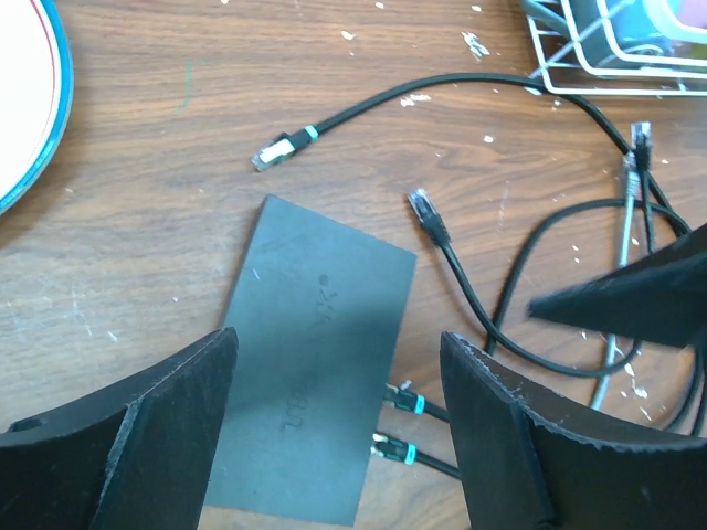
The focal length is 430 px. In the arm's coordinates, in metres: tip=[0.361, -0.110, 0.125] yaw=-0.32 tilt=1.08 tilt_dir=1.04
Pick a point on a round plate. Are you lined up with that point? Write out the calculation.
Round plate: pixel (35, 55)
Where the gripper would land if lowered straight down: (280, 344)
Error right in the image ≈ -0.126 m
Error up in the image ≈ 0.139 m
Image right, in the arm's axes = (cos(yaw), sin(yaw)) = (cos(-0.32), sin(-0.32)) = (0.949, -0.315)
Image up, in the arm's axes = (-sin(yaw), cos(yaw)) = (0.315, 0.949)
Move = error right · image right + error up · image up = -0.126 · (0.949, -0.315) + 0.139 · (0.315, 0.949) = (-0.076, 0.172) m
Target = tip + move = (0.361, -0.110) + (-0.076, 0.172) = (0.285, 0.062) m
Distance to move = √((-0.076)² + 0.172²) = 0.188 m
Lined up (within 0.02 m)? 0.188 ≥ 0.02, so no
